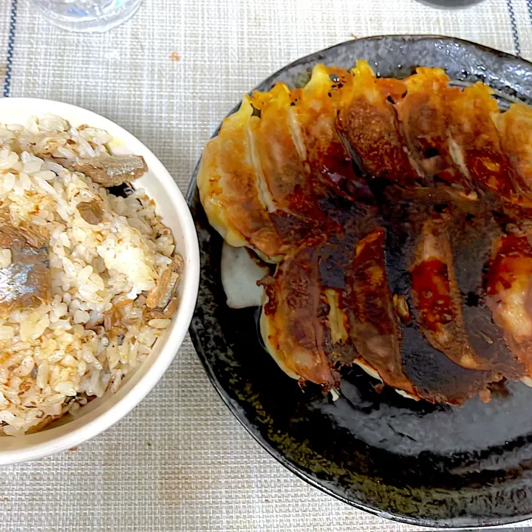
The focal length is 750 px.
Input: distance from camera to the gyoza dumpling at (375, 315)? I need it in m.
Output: 0.389 m
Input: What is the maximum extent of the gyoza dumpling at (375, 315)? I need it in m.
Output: 0.077 m
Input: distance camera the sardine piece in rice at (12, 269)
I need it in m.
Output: 0.341 m
